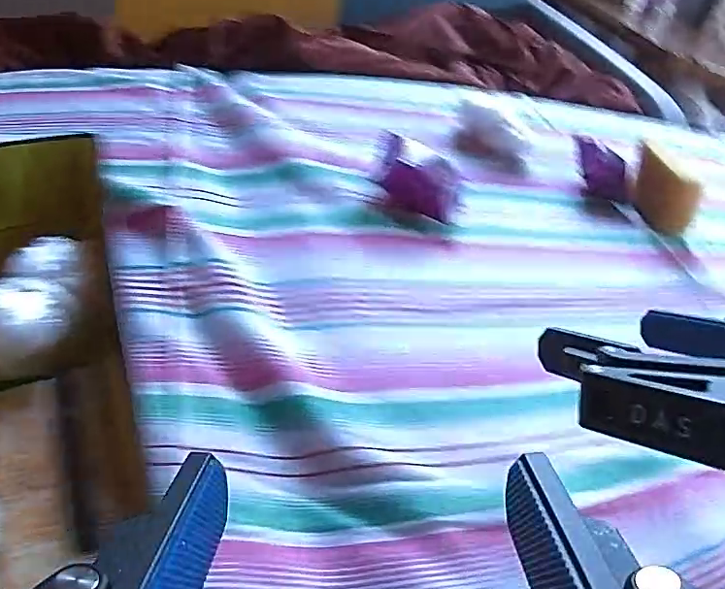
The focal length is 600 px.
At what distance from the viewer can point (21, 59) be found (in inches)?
19.22

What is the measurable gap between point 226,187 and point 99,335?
0.159 m

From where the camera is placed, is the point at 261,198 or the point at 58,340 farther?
the point at 261,198

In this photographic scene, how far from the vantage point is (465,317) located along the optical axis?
0.999ft

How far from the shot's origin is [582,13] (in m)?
1.166

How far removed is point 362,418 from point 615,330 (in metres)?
0.177

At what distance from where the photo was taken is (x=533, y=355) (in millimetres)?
295

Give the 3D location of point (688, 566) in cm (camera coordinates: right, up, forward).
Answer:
(14.1, -11.7, 21.2)

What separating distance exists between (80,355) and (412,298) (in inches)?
6.55

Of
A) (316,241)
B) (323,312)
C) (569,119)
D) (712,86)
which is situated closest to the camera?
(323,312)

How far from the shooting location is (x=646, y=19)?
121.1 centimetres

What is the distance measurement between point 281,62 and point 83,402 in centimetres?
39.9

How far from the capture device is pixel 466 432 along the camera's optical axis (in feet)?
0.808

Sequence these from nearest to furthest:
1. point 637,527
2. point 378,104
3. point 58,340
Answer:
point 58,340, point 637,527, point 378,104

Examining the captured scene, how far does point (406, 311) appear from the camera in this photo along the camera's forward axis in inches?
11.74

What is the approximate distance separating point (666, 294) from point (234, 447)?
1.013 ft

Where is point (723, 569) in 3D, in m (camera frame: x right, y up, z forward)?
(0.163, -0.123, 0.213)

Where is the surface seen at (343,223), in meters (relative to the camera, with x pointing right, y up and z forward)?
(-0.011, 0.041, 0.342)

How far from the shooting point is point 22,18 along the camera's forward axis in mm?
516

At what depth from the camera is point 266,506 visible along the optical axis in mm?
205

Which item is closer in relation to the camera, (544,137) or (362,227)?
(362,227)

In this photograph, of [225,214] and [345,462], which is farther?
[225,214]

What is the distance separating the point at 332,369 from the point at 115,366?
9.3 centimetres
